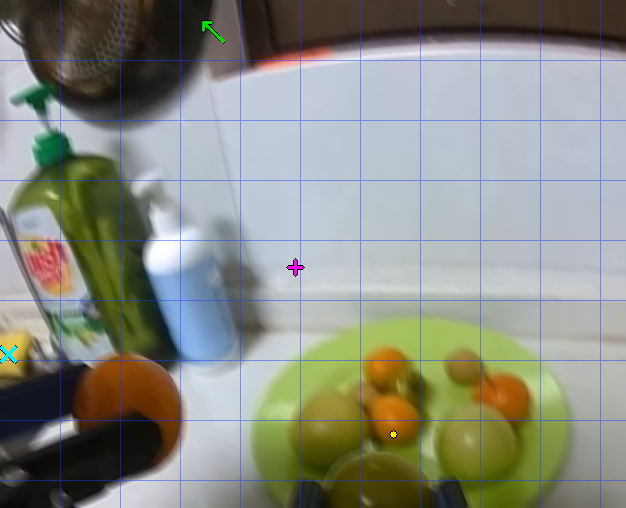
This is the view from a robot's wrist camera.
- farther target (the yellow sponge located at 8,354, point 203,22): The yellow sponge located at 8,354.
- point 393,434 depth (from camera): 0.279 m.
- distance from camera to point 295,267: 0.447 m.
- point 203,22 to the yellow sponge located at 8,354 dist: 0.483 m.
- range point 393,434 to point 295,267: 0.208 m.
